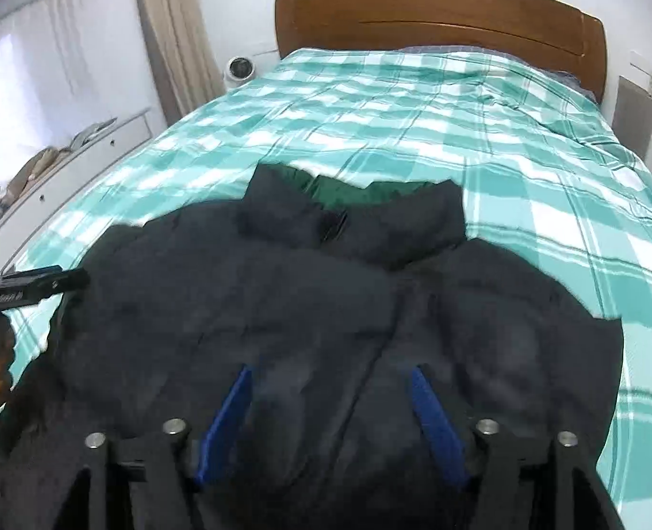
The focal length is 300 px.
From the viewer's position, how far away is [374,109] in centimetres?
70.9

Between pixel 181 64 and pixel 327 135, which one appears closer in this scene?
pixel 327 135

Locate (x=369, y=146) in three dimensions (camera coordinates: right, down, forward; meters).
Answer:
(0.076, -0.212, 0.490)

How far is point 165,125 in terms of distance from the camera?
1857 mm

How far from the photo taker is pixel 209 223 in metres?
0.292

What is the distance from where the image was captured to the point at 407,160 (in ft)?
1.430

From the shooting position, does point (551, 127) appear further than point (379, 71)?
No

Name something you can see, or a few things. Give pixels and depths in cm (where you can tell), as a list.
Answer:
- collar (365, 192): 28.4 cm
- brown wooden headboard (441, 20)
- large black puffer jacket (336, 321): 16.6 cm
- green-and-white checked bed (432, 101): 77.7 cm
- small white fan (240, 70): 166.4 cm

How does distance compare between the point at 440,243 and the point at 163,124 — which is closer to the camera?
the point at 440,243

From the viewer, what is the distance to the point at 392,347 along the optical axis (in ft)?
0.499

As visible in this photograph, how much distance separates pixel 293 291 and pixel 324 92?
3.058 ft

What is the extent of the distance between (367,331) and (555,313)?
133mm

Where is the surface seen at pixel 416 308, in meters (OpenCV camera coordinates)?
(0.054, 0.025, 0.169)

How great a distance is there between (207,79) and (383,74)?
1.571m

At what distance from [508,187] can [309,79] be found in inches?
40.95

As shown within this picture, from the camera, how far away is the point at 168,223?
0.975ft

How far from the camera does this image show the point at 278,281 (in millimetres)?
193

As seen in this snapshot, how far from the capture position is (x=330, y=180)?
0.317 metres
